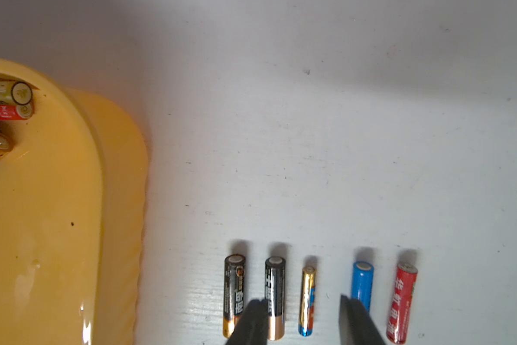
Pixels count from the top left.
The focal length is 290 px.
the yellow storage box at (33, 250) approach depth from the gripper tips: 3.2 inches
required lateral move for the yellow storage box at (33, 250): left
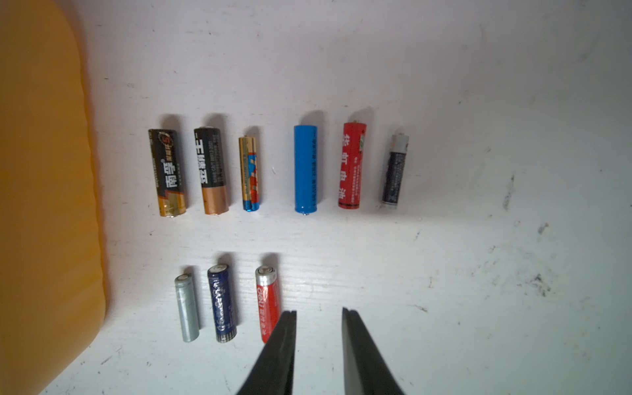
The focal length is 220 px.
the red battery at (267, 304) approach depth from the gripper tips: 1.4 inches
required lateral move for the red battery at (267, 304): left
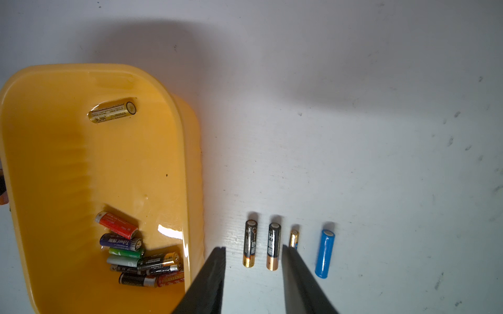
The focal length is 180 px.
the blue battery at (325, 252) approach depth from the gripper tips: 2.6 inches
required lateral move for the blue battery at (325, 252): right
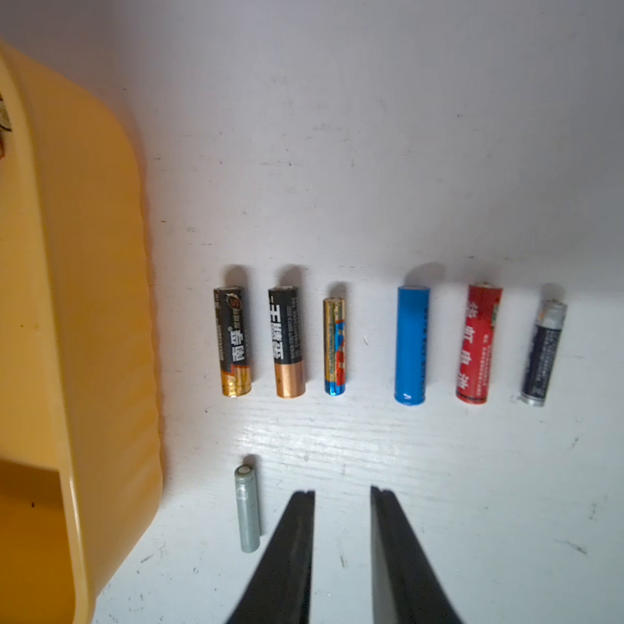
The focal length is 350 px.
the lone grey battery approach depth from the gripper tips: 2.2 inches
required lateral move for the lone grey battery: left
